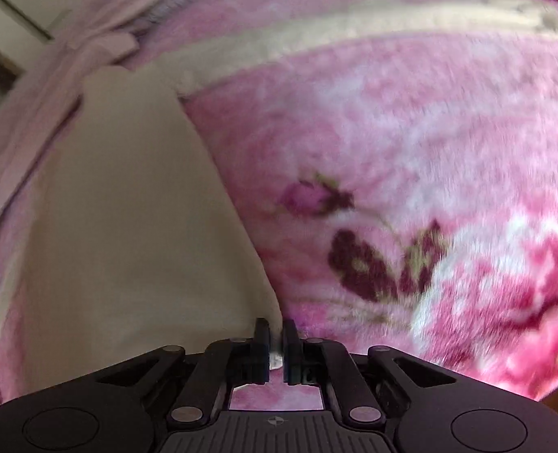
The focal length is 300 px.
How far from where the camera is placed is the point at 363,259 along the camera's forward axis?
174 millimetres

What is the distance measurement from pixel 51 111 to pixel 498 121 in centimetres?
78.0

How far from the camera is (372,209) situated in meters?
0.18

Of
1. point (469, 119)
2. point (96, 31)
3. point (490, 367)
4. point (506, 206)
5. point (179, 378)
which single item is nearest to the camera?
point (179, 378)

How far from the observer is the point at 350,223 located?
0.19m

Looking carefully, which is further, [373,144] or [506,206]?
[373,144]

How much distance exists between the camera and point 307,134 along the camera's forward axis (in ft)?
0.76

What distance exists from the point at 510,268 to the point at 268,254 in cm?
15.3

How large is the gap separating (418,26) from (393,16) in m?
0.04

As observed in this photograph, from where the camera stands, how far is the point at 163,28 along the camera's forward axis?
528 millimetres

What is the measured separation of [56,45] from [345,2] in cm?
65.6

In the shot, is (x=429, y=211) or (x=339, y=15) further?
(x=339, y=15)

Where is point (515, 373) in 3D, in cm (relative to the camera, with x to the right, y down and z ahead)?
(12.8, 7.4, 11.1)

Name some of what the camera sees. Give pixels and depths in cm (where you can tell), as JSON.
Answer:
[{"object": "blanket", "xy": [419, 184], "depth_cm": 17.8}, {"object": "cream garment", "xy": [130, 225]}]

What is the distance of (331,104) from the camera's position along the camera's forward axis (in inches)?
9.26

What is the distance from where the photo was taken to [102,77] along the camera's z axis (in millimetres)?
467

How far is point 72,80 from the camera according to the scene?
1.634 feet

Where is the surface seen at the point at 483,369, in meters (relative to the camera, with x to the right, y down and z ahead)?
(0.110, 0.073, 0.122)
